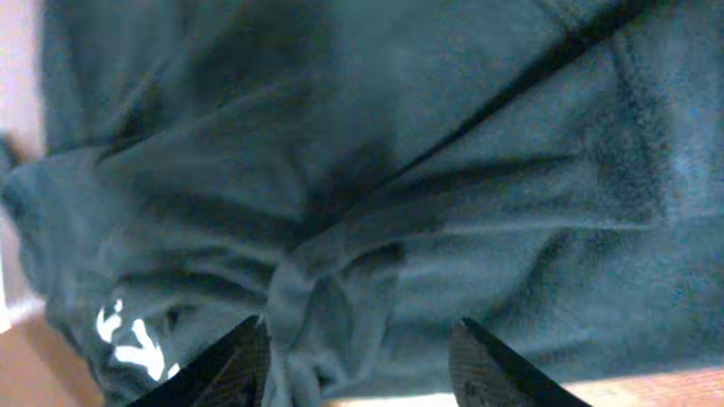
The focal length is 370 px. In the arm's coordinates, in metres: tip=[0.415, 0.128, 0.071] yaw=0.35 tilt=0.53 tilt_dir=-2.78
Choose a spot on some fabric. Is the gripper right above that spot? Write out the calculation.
Fabric: pixel (360, 170)
Where the gripper would land: (442, 231)
Error right in the picture ≈ -0.044 m
Error up in the picture ≈ 0.015 m
Picture right, in the arm's axes = (cos(yaw), sin(yaw)) = (cos(0.35), sin(0.35)) = (0.939, 0.343)
Picture up, in the arm's axes = (-sin(yaw), cos(yaw)) = (-0.343, 0.939)
Move = error right × picture right + error up × picture up = -0.044 × (0.939, 0.343) + 0.015 × (-0.343, 0.939) = (-0.046, -0.001) m
Target = tip + move = (0.415, 0.128) + (-0.046, -0.001) = (0.369, 0.127) m
Distance to move = √((-0.046)² + (-0.001)²) = 0.046 m
Lined up (within 0.02 m)? 0.046 ≥ 0.02, so no
